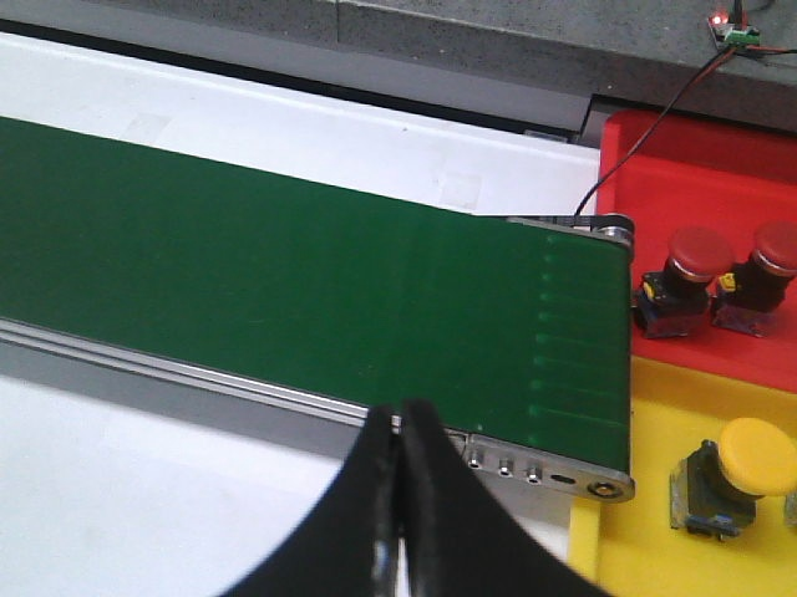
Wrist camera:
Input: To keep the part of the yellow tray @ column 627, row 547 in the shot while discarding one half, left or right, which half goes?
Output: left
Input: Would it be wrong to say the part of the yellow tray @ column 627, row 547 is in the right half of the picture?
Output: no
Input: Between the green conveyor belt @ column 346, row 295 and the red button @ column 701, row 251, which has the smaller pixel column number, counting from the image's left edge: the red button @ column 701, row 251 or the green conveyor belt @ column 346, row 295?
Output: the green conveyor belt
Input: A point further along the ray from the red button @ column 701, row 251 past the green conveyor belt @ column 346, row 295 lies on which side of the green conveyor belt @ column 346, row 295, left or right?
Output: left
